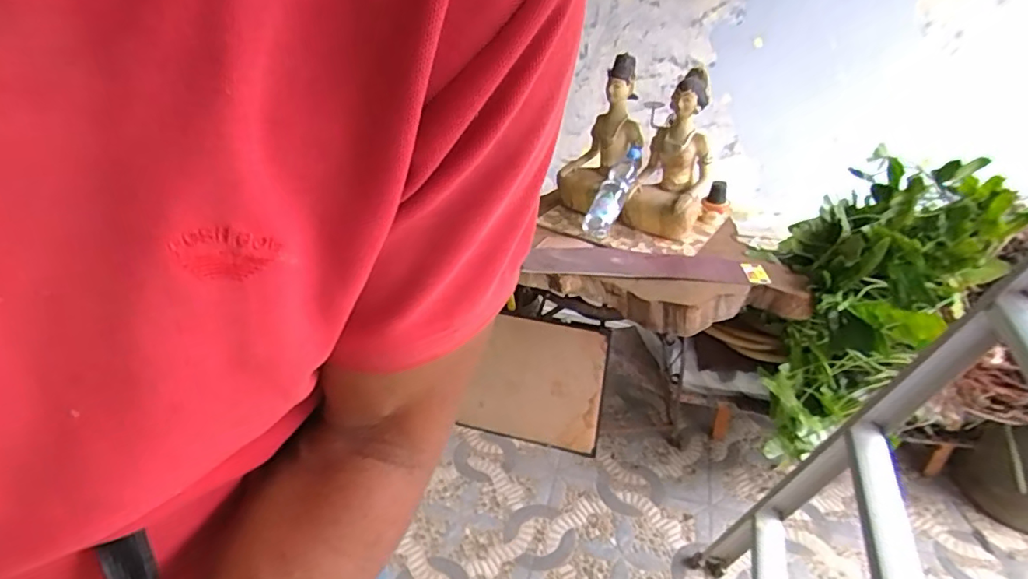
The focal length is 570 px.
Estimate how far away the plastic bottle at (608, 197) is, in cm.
139.3
